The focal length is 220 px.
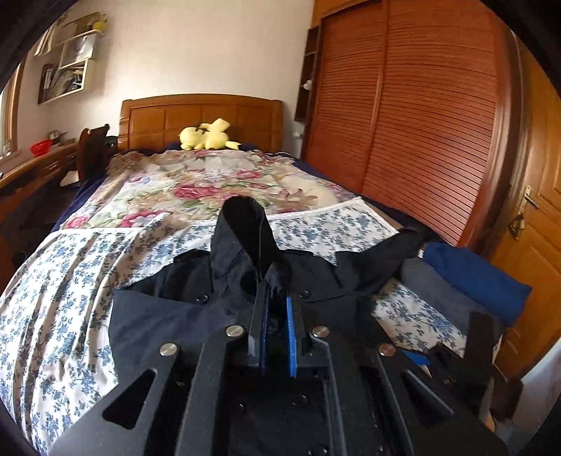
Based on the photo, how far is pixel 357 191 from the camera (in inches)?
47.29

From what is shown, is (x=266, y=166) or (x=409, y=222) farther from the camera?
(x=266, y=166)

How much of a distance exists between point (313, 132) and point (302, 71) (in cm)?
78.1

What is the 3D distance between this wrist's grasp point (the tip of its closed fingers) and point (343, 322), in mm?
310

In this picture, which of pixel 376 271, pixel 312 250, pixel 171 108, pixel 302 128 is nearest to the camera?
pixel 376 271

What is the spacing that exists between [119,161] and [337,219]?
1.413 m

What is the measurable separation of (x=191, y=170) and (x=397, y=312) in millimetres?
1298

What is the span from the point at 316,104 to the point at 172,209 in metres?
1.359

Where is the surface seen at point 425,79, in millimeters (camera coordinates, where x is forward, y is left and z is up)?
(614, -672, 703)

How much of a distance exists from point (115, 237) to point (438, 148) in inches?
48.86

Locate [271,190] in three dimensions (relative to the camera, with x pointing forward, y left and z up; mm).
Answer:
(1022, 35, 202)

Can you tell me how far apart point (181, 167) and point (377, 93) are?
1.259 m

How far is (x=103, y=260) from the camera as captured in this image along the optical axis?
1.352 feet

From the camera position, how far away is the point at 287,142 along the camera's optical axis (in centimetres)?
202.5

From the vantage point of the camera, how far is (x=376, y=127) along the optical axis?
3.219ft

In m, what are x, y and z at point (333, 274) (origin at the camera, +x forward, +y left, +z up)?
(0.500, -0.132, -0.099)

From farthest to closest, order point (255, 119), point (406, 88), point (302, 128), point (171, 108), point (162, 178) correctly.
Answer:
point (302, 128)
point (255, 119)
point (171, 108)
point (162, 178)
point (406, 88)

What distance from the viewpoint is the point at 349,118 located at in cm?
118.1

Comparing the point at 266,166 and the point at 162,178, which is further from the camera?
the point at 266,166

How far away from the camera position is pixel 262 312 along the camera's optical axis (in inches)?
3.47

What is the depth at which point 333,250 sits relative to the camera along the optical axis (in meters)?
0.625

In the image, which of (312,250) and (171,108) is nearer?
(312,250)

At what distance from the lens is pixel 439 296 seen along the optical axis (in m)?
0.396

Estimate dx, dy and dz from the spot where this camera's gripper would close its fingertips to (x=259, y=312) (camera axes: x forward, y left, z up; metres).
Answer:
(-0.043, 0.008, 0.001)

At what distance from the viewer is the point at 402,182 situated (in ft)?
2.932

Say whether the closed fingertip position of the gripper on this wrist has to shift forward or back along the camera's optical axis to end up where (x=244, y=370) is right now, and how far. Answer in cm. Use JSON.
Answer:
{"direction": "back", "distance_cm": 6.9}

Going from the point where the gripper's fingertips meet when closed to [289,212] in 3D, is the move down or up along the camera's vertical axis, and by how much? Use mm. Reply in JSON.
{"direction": "up", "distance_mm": 114}
